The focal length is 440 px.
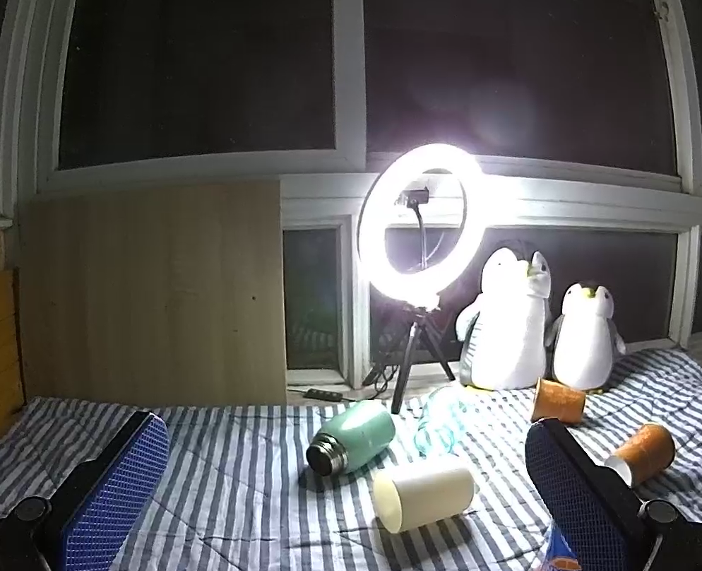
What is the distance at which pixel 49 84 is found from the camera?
2.297ft

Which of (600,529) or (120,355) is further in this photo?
(120,355)

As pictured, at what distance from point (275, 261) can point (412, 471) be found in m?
0.446

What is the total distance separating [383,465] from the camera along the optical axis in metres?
0.568

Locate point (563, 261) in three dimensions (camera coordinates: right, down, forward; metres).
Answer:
(0.488, -0.055, 0.919)

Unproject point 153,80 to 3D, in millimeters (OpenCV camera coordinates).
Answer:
(-399, -416, 749)

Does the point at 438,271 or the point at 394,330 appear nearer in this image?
the point at 438,271

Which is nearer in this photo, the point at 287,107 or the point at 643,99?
the point at 287,107

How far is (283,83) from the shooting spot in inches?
30.51

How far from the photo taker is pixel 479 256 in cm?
87.9

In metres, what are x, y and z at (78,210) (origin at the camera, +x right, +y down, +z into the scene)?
(-0.529, -0.146, 0.722)

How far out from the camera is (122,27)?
2.360 feet

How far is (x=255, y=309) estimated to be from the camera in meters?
0.748

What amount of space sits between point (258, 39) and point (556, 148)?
0.681 m

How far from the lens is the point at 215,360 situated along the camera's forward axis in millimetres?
738

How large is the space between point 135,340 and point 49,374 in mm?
225

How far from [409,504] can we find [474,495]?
0.088m

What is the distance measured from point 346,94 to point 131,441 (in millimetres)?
791

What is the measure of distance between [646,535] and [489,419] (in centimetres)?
66.9

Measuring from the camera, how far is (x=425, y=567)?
36.7 centimetres

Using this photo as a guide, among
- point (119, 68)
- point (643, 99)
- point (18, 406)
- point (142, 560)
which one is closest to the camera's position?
point (142, 560)

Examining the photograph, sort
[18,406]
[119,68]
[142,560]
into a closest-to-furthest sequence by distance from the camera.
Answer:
[142,560], [18,406], [119,68]

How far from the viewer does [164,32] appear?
0.733 meters
